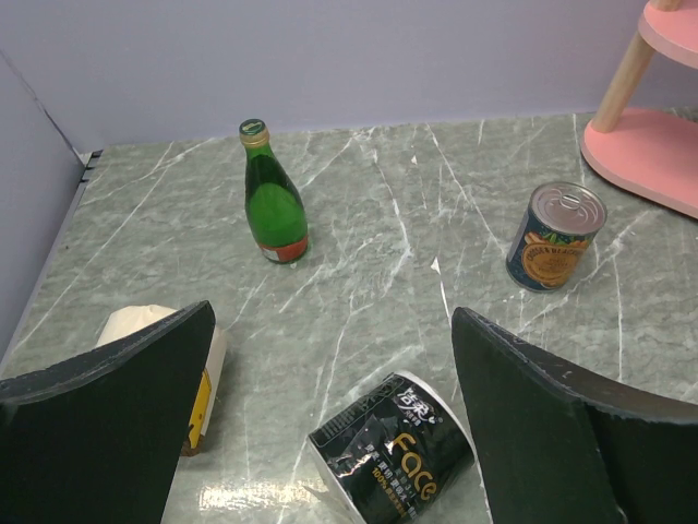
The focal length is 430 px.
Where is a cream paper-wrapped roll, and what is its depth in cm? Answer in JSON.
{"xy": [129, 319], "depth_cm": 37.9}
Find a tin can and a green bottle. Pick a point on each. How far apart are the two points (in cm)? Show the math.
Tin can: pixel (565, 215), depth ~ 42.7 cm
Green bottle: pixel (275, 210), depth ~ 46.8 cm
Offset in the image plane ~ 29.8 cm
Depth offset = 46.8 - 42.7 = 4.1 cm
Total distance = sqrt(offset in the image plane**2 + depth offset**2) = sqrt(29.8**2 + 4.1**2) = 30.1 cm
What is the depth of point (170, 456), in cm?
11.6
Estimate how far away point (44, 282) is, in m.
0.54
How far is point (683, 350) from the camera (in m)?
0.45
